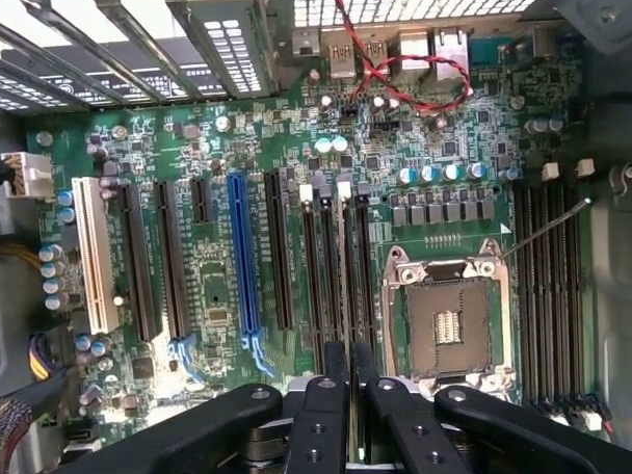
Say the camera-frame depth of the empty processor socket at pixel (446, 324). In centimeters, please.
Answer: 24.4 centimeters.
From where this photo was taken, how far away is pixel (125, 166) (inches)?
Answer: 9.2 inches.
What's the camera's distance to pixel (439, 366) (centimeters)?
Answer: 24.5 centimeters.
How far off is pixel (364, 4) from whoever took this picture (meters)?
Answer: 0.177 meters.
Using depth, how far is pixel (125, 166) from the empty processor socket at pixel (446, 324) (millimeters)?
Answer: 209 millimeters.
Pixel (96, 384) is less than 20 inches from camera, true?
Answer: Yes.
